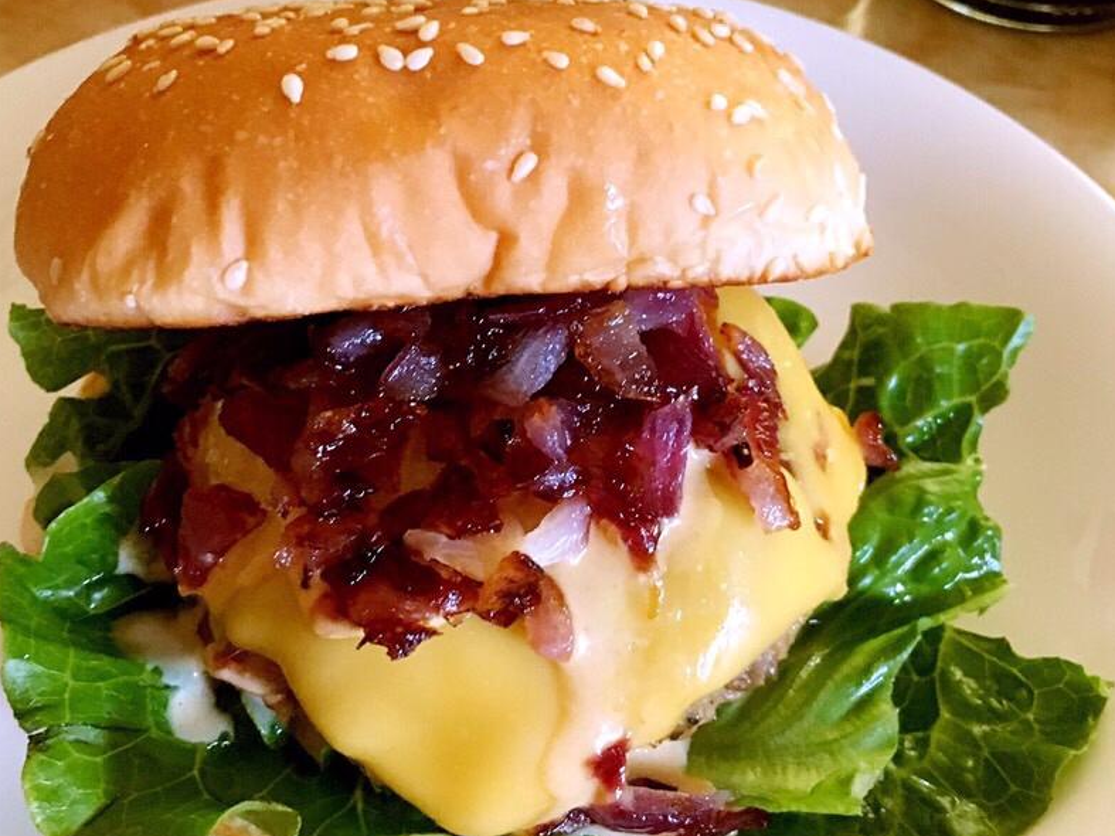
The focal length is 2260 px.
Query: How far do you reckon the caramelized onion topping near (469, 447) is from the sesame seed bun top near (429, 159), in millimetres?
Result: 42 mm.
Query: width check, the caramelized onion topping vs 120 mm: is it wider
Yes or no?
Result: No.
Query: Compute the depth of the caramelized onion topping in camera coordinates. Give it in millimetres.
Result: 284 mm.
